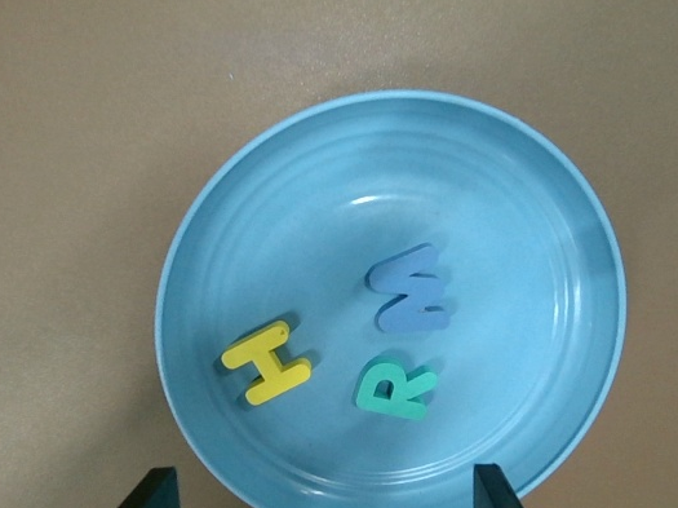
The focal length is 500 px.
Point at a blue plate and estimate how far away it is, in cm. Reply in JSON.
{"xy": [362, 179], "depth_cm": 20.7}
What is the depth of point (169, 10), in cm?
19.2
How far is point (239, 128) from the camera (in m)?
0.205
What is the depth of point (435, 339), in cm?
23.0
